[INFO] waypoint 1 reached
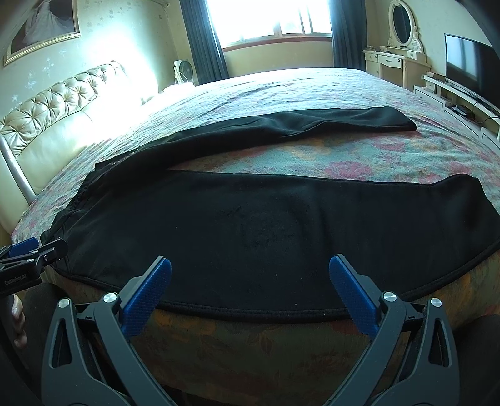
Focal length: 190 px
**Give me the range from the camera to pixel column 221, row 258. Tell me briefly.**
6.9 inches or so.

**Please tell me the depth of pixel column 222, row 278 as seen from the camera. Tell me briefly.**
Estimated at 6.3 inches.

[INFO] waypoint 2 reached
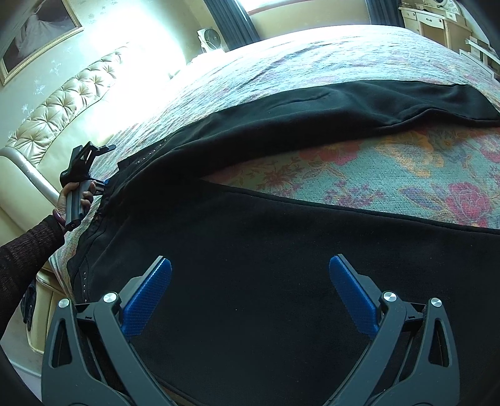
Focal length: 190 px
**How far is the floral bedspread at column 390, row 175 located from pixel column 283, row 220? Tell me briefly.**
Roughly 4.8 inches.

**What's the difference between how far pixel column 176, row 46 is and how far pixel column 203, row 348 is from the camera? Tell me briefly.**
47.1 inches more distance.

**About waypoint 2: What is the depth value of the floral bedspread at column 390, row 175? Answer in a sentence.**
That's 6.1 inches.

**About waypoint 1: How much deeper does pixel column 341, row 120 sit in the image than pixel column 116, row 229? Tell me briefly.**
4.7 inches behind.

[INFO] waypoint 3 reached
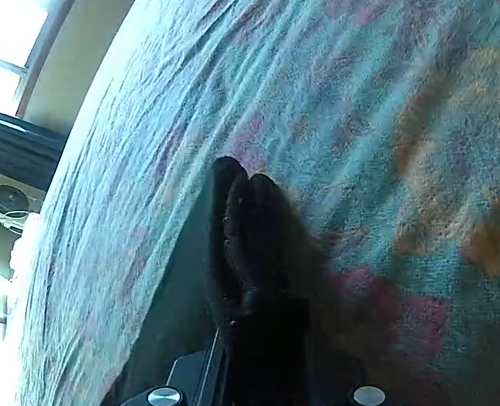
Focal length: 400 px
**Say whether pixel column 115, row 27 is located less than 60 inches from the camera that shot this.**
no

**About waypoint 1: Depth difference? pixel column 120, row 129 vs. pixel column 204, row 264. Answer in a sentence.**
I'd say 25.0 inches.

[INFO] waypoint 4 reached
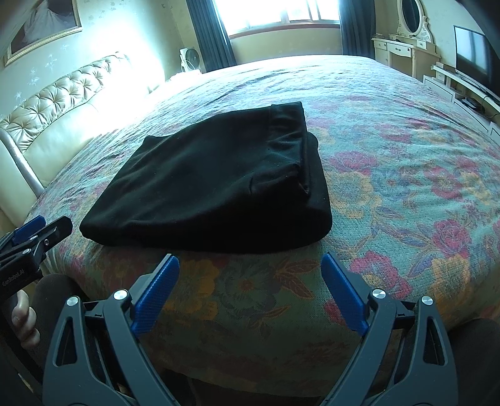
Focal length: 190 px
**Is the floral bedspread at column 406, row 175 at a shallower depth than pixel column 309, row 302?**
no

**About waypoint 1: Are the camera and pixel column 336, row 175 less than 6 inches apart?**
no

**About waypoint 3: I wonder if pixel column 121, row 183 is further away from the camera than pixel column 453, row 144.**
yes

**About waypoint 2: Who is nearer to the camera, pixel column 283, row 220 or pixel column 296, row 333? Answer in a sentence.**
The nearer one is pixel column 296, row 333.

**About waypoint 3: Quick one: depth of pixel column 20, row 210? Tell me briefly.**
About 103.2 inches.

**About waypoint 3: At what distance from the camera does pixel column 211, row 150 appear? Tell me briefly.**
Looks like 11.0 inches.

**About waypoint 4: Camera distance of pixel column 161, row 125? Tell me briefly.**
Close to 19.5 inches.

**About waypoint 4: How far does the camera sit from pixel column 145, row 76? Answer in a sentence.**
That's 51.3 inches.

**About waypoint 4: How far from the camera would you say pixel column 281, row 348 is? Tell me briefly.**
4.9 inches.

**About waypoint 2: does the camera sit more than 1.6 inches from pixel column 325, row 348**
yes

